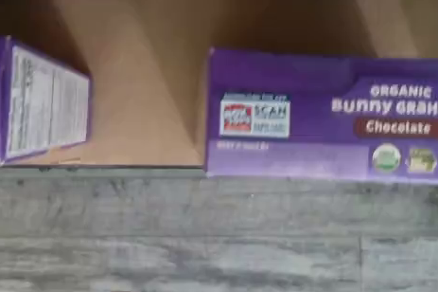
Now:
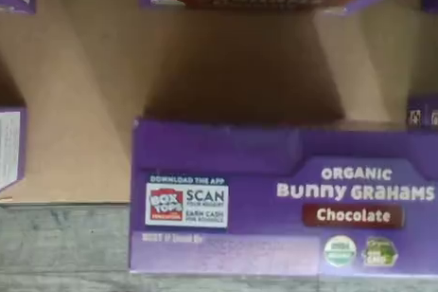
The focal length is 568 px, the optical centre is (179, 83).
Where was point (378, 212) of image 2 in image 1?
[420, 124]
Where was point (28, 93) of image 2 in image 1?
[94, 66]
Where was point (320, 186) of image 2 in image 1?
[369, 101]
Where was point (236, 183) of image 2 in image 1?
[297, 99]
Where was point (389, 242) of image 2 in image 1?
[429, 151]
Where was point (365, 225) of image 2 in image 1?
[408, 136]
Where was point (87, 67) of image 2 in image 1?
[147, 42]
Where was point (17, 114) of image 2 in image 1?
[86, 82]
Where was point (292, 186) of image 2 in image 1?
[345, 101]
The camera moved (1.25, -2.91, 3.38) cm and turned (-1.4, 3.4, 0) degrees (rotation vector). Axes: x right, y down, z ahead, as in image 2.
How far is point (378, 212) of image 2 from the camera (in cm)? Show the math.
Match in image 1: (420, 124)
Lens distortion: small
With the camera's turn undone = (420, 124) rotated by (1.4, -3.4, 0) degrees = (381, 109)
Shift in y = 109 - 212 = -103 px
Pixels from centre = 109 - 83 = 26 px
Depth = (focal length * move down - pixels from centre * move ahead) / shift = (568 * (-2.91) - 26 * 3.38) / (-103) = (-1652.88 - 87.88) / (-103) = -1740.76 / (-103) = 16.9 cm
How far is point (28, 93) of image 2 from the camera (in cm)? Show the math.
Match in image 1: (94, 66)
Lens distortion: small
With the camera's turn undone = (94, 66) rotated by (1.4, -3.4, 0) degrees = (59, 52)
Shift in y = 52 - 93 = -41 px
Pixels from centre = 52 - 83 = -31 px
Depth = (focal length * move down - pixels from centre * move ahead) / shift = (568 * (-2.91) - (-31) * 3.38) / (-41) = (-1652.88 - (-104.78)) / (-41) = -1548.1 / (-41) = 37.8 cm
